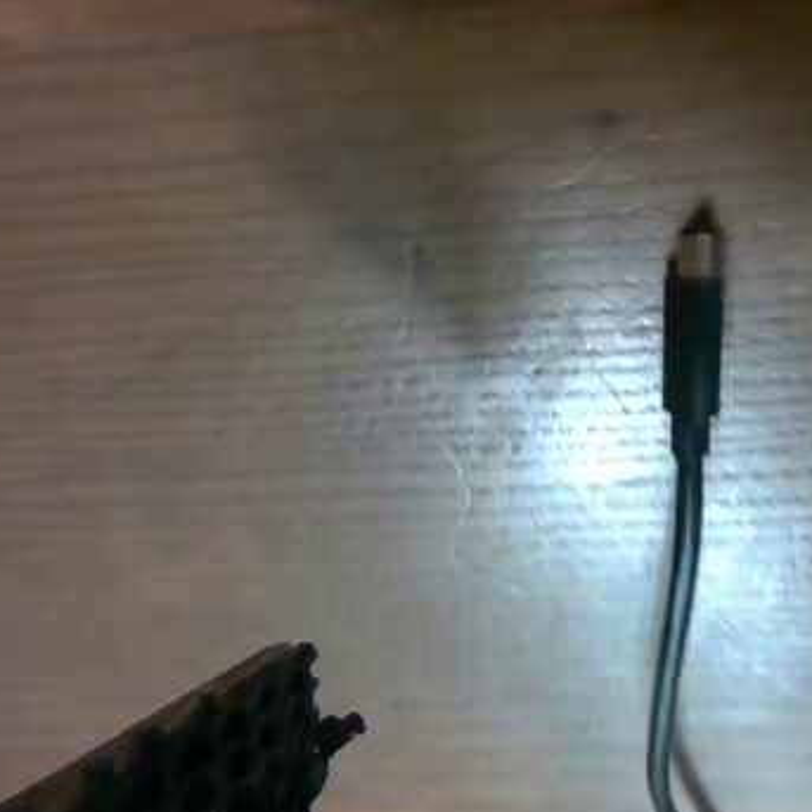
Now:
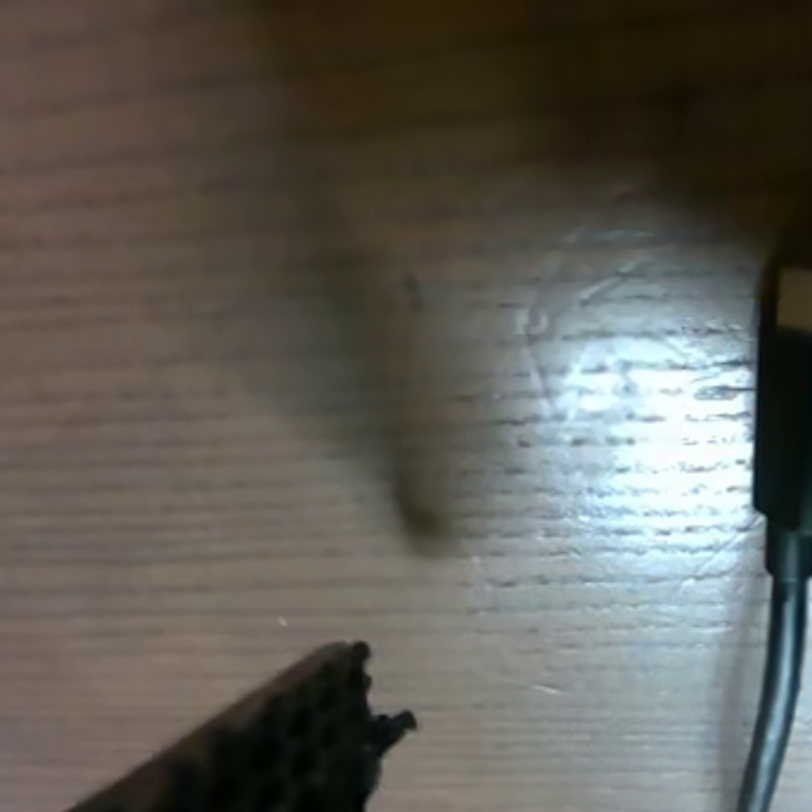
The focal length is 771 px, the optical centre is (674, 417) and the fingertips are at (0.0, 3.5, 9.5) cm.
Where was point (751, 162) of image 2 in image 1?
[657, 163]
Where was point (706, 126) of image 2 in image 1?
[625, 139]
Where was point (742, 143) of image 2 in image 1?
[650, 150]
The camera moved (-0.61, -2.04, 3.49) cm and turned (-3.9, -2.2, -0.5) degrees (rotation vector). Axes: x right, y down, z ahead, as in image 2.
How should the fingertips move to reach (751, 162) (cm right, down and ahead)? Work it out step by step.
In image 1: (657, 163)
Lens distortion: small
With the camera's turn undone = (657, 163) rotated by (3.9, 2.2, 0.5) degrees = (689, 103)
Shift in x = 689 - 751 = -62 px
Pixels from centre = 689 - 674 = 15 px
Depth = (focal length * move right - pixels from centre * move ahead) / shift = (771 * (-0.61) - 15 * 3.49) / (-62) = (-470.31 - 52.35) / (-62) = -522.66 / (-62) = 8.4 cm
Right of the camera = (x - centre x) * depth / focal length = (751 - 674) * 8.4 / 771 = 0.8 cm
Down from the camera = (y - centre y) * depth / focal length = (162 - 417) * 8.4 / 771 = -2.8 cm
Offset = (right, down, depth) - fingertips = (0.8, -2.8, 8.4) - (0.0, 3.5, 9.5) = (0.8, -6.3, -1.1) cm
Would the fingertips close on that exact spot? no
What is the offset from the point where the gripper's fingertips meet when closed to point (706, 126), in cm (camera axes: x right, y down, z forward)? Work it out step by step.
In image 1: (625, 139)
Lens distortion: small
With the camera's turn undone = (625, 139) rotated by (3.9, 2.2, 0.5) degrees = (656, 78)
Shift in x = 656 - 706 = -50 px
Pixels from centre = 656 - 674 = -18 px
Depth = (focal length * move right - pixels from centre * move ahead) / shift = (771 * (-0.61) - (-18) * 3.49) / (-50) = (-470.31 - (-62.82)) / (-50) = -407.49 / (-50) = 8.1 cm
Right of the camera = (x - centre x) * depth / focal length = (706 - 674) * 8.1 / 771 = 0.3 cm
Down from the camera = (y - centre y) * depth / focal length = (126 - 417) * 8.1 / 771 = -3.1 cm
Offset = (right, down, depth) - fingertips = (0.3, -3.1, 8.1) - (0.0, 3.5, 9.5) = (0.3, -6.6, -1.4) cm
Would the fingertips close on that exact spot? no
